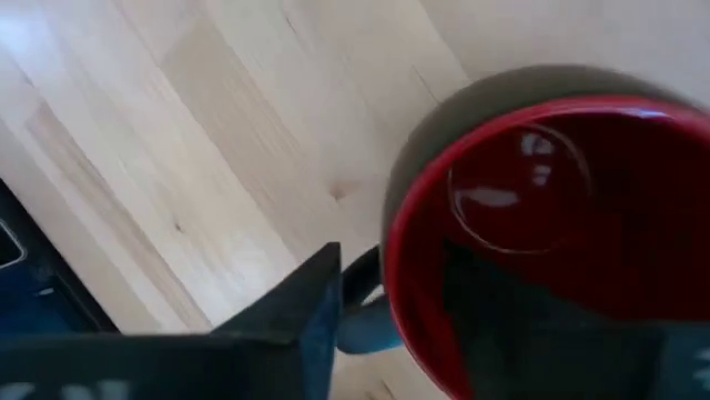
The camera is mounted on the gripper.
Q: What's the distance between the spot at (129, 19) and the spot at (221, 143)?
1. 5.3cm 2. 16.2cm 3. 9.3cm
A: 3. 9.3cm
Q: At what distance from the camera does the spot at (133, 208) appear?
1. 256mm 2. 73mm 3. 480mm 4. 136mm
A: 1. 256mm
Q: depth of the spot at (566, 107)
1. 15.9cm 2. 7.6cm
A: 2. 7.6cm
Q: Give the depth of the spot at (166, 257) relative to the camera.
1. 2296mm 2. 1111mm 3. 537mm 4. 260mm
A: 4. 260mm
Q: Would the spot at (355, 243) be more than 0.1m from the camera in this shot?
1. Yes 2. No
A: 1. Yes
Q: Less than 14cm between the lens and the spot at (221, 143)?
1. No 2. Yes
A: 1. No
